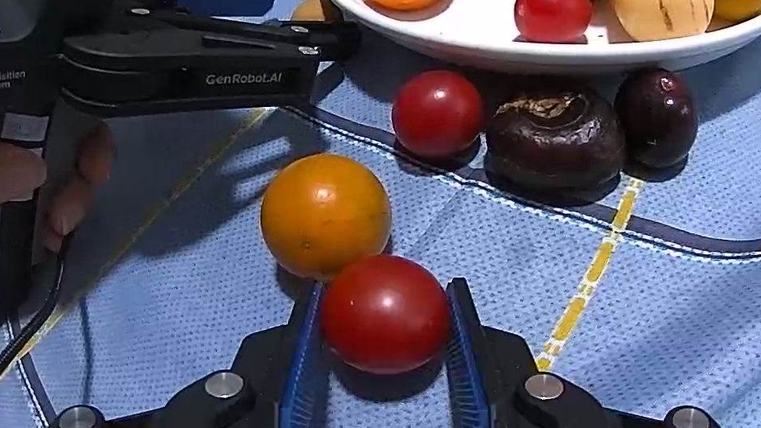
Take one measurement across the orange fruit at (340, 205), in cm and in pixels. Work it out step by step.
Actual size ≈ 3.7 cm
Endpoints: (265, 244), (382, 184)
Size in the image = √((382 − 265)² + (244 − 184)²) = 131 px
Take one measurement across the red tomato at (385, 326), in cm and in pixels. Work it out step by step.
Actual size ≈ 2.9 cm
Endpoints: (385, 253), (385, 375)
Size in the image = 375 − 253 = 122 px
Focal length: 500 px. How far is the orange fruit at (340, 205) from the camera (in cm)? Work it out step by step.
Distance = focal length × actual size / size in the image = 500 × 3.7 / 131 = 14.1 cm
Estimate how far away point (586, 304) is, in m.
0.125
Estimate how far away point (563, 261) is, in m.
0.137
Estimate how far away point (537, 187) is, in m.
0.150
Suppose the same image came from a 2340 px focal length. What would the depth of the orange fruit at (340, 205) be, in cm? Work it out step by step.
Distance = focal length × actual size / size in the image = 2340 × 3.7 / 131 = 66.1 cm
